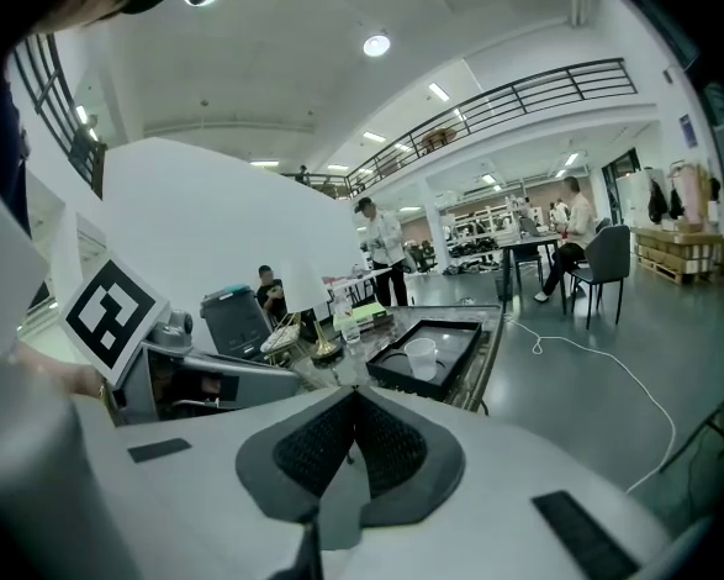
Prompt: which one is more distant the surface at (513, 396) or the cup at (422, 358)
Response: The surface at (513, 396)

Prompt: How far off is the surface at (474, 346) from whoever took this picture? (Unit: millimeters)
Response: 455 millimeters

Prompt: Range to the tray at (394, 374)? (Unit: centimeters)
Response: 41.6 centimeters

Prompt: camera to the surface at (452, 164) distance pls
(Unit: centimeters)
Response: 330.9 centimeters

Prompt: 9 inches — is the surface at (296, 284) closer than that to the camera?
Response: No

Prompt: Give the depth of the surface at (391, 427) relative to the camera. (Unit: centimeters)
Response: 7.2 centimeters

